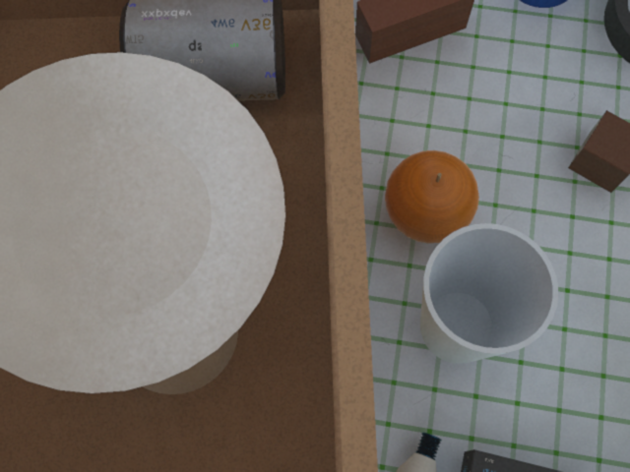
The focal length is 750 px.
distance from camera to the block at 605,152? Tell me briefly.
I'd say 52.0 centimeters.
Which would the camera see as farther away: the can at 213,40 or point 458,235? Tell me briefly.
I think the can at 213,40.
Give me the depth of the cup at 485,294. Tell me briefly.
Roughly 50.7 centimeters from the viewpoint.
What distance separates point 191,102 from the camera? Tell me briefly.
Estimated at 46.8 centimeters.
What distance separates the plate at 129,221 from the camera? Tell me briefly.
Roughly 45.5 centimeters.
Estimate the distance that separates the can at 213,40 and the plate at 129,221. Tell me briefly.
It comes to 14.1 centimeters.
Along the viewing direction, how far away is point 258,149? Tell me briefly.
Roughly 45.8 centimeters from the viewpoint.
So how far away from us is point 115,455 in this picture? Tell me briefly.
Somewhere near 49.4 centimeters.
